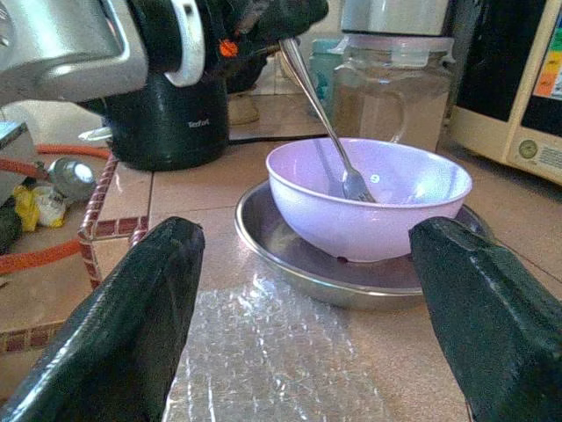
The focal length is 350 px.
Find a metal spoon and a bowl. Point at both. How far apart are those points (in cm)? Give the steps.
Metal spoon: pixel (356, 191), depth ~ 29.9 cm
Bowl: pixel (416, 185), depth ~ 28.3 cm
Difference across the image ~ 4.6 cm
Depth difference = 29.9 - 28.3 = 1.6 cm
Total distance = sqrt(difference across the image**2 + depth difference**2) = sqrt(4.6**2 + 1.6**2) = 4.9 cm
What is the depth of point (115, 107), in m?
0.38
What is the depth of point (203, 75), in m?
0.23
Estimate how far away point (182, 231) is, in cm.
8.9
